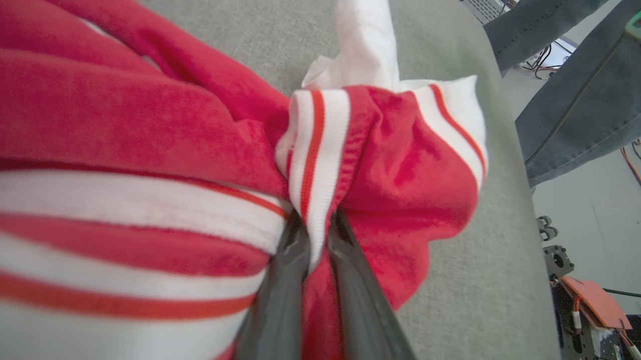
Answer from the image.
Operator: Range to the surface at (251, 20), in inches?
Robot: 5.6 in
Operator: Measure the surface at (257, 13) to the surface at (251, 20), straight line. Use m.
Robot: 0.008 m
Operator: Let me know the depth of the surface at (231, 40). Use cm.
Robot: 13.1 cm
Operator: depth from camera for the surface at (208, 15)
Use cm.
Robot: 13.1 cm
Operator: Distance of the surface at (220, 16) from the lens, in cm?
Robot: 13.4 cm
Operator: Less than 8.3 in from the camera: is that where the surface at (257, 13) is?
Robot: yes
